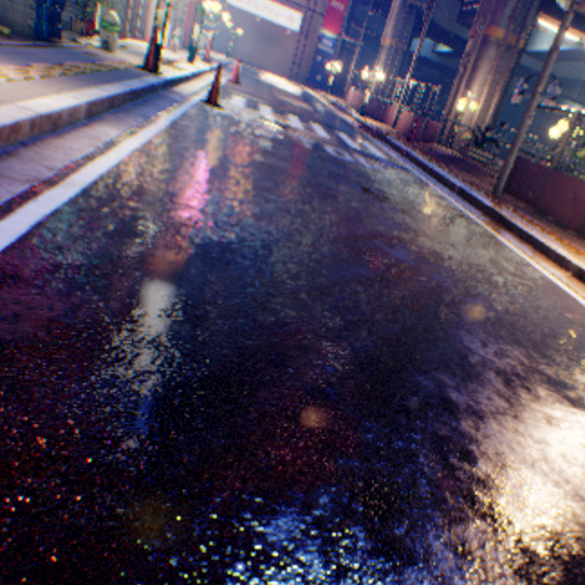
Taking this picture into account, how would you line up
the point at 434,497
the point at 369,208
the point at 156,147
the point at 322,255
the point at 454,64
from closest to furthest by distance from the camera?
1. the point at 434,497
2. the point at 322,255
3. the point at 156,147
4. the point at 369,208
5. the point at 454,64

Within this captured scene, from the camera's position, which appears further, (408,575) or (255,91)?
(255,91)

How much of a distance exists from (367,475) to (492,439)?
86cm

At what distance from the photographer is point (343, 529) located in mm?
1825

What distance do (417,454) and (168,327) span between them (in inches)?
51.9

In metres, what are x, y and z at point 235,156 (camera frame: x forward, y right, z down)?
(8.09, -0.64, -1.72)

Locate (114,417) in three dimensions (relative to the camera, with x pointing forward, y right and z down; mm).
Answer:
(2129, -591, 449)

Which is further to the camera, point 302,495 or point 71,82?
point 71,82

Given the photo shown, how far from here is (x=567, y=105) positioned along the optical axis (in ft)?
217

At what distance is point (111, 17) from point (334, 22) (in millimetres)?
46325

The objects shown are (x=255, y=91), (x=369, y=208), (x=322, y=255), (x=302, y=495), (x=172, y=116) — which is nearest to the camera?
(x=302, y=495)

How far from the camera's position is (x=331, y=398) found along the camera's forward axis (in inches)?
104

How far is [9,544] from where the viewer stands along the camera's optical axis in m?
1.54

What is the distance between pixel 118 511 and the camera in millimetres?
1712

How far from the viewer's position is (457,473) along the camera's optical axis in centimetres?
229

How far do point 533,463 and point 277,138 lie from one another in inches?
387

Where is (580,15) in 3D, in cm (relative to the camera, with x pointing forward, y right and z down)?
(2379, 1220, -1159)

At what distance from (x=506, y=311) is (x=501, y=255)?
2.81m

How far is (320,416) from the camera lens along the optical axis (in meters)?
2.46

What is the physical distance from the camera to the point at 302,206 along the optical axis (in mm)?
6424

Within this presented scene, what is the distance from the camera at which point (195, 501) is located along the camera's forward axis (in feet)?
5.96

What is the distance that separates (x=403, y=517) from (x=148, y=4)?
24.0 meters

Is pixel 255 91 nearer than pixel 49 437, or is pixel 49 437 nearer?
pixel 49 437
